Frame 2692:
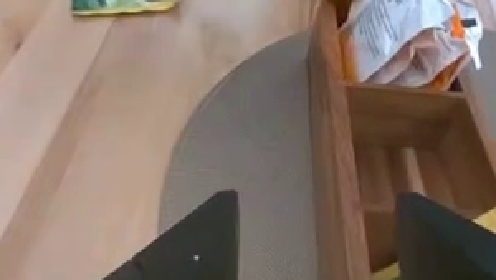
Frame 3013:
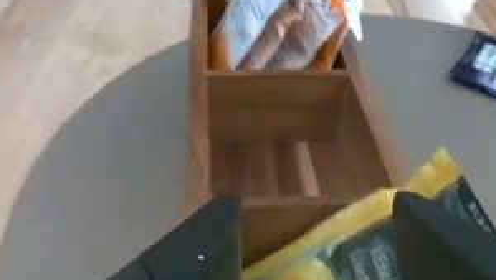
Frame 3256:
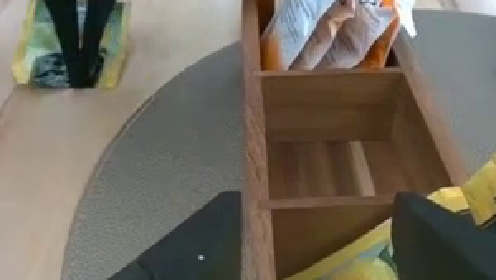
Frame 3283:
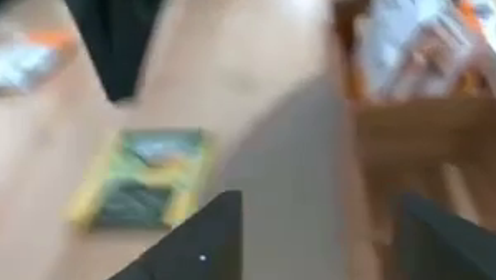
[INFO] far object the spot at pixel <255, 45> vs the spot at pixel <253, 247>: spot at pixel <255, 45>
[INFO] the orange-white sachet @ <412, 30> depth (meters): 0.231
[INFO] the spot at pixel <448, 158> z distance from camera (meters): 0.254
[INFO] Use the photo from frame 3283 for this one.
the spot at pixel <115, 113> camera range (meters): 0.363
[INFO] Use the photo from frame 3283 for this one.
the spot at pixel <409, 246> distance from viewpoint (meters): 0.096
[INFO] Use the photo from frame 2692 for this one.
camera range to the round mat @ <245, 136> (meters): 0.300
